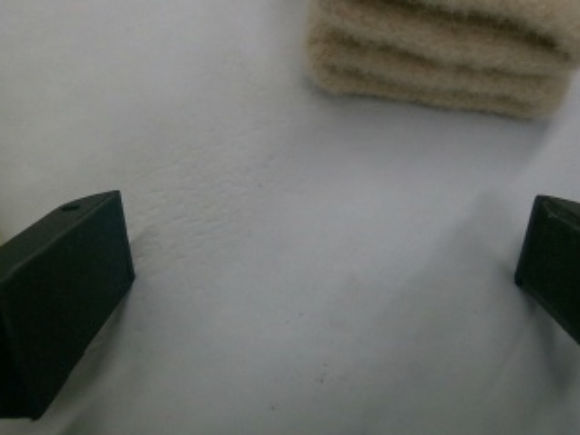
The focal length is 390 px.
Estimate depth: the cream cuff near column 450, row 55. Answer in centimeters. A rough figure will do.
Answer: I'd estimate 10 cm.
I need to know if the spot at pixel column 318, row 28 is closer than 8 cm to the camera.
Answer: No.
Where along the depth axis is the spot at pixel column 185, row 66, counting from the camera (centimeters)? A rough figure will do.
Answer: The camera is 12 cm from the spot at pixel column 185, row 66.
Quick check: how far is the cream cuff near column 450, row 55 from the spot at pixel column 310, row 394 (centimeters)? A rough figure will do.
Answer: 9 cm or so.
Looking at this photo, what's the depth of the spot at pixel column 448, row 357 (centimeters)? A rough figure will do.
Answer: About 9 cm.
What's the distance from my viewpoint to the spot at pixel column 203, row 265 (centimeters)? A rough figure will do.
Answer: Looks like 10 cm.
